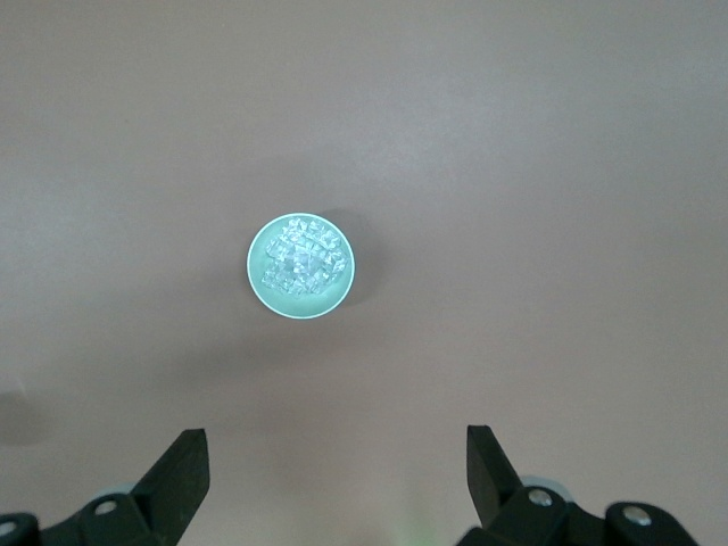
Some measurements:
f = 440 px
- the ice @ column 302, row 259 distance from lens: 23in
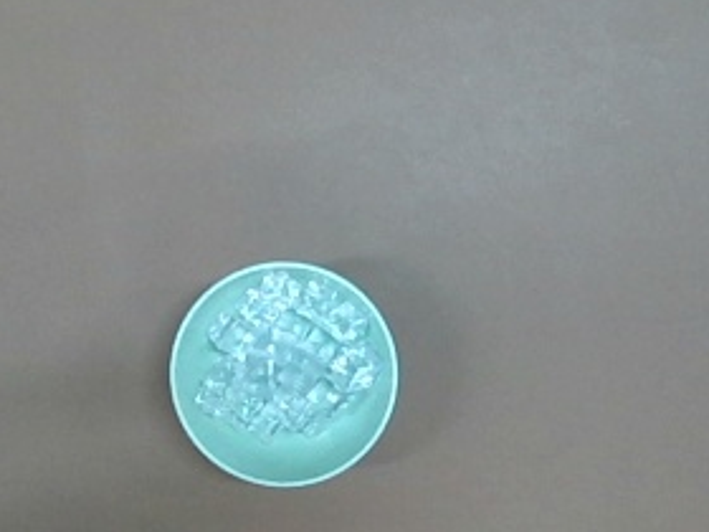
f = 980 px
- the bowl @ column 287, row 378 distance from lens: 24in
